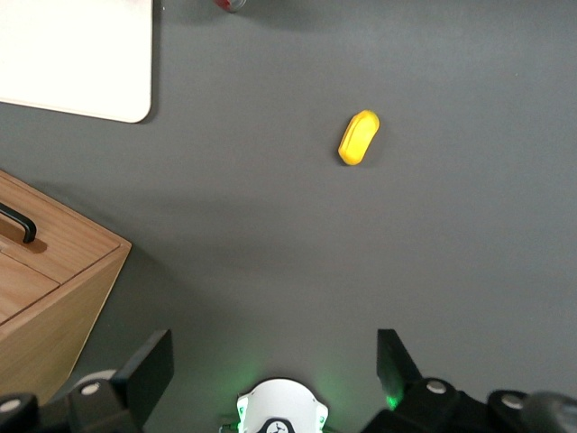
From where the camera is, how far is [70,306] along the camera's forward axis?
0.493m

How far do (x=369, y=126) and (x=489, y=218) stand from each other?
0.860 feet

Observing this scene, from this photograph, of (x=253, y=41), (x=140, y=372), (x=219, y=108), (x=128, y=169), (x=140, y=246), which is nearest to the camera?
(x=140, y=372)

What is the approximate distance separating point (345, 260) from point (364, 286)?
0.202 feet

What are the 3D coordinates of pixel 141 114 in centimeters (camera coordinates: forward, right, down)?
(54.4, -23.7, -16.2)

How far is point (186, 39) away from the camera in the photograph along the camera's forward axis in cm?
51.1

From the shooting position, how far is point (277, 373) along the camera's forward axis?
69.1 centimetres

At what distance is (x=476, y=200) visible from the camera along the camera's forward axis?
1.831 ft

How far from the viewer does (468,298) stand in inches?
24.16

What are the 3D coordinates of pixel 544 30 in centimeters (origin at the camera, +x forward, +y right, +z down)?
(47.9, 35.0, -26.0)

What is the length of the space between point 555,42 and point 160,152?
608 millimetres

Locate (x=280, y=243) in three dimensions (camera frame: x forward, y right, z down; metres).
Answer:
(0.603, -0.021, 0.045)

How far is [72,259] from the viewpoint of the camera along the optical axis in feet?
1.679

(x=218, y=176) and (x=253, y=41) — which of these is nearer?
(x=253, y=41)

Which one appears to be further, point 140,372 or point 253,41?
point 253,41

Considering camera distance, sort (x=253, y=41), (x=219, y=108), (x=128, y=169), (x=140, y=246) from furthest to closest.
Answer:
(x=140, y=246)
(x=128, y=169)
(x=219, y=108)
(x=253, y=41)

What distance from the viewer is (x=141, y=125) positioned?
0.556m

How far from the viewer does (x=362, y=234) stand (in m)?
0.588

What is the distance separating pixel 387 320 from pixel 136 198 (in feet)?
1.629

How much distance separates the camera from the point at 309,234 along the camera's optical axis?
0.595 metres

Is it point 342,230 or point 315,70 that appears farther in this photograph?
point 342,230

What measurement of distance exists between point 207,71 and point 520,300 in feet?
2.142

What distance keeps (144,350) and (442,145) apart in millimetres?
525
